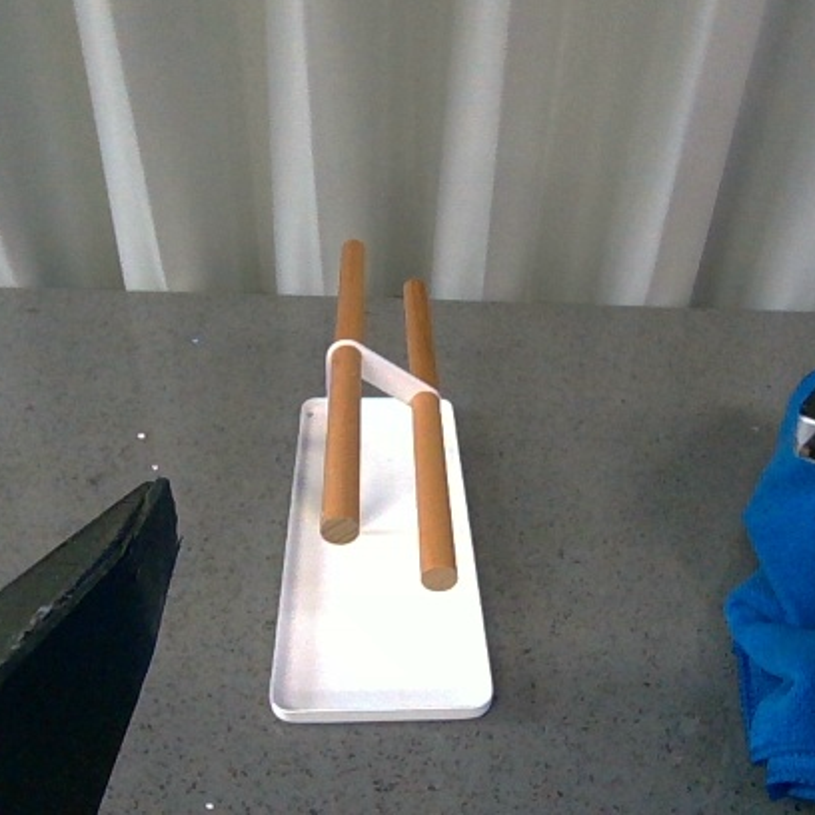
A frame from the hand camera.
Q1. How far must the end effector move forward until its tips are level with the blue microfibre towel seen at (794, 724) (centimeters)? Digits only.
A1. 13

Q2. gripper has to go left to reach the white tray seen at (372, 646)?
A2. Yep

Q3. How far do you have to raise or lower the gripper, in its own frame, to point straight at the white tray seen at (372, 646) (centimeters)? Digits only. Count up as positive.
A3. -26

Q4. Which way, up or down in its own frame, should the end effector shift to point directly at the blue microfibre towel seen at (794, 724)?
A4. down

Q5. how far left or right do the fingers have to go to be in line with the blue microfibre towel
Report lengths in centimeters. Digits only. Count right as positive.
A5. 15

